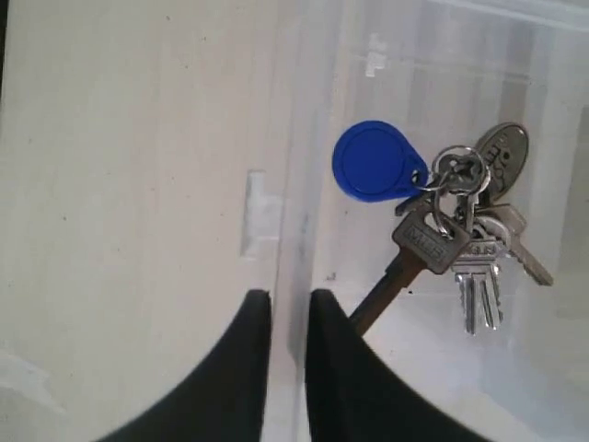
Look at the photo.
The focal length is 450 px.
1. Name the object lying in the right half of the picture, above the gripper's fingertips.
It is a bunch of metal keys on a ring with a round blue fob.
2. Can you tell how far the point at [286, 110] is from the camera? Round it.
Estimated at 32 cm.
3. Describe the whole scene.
A bunch of metal keys with a round blue fob rests inside a whitish container on the right, next to a plain pale surface on the left. Two dark gripper fingers reach in from the bottom edge, in front of the container's wall.
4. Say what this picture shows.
A gripper's two dark fingers point toward a bunch of keys with a blue fob lying in a pale, walled container.
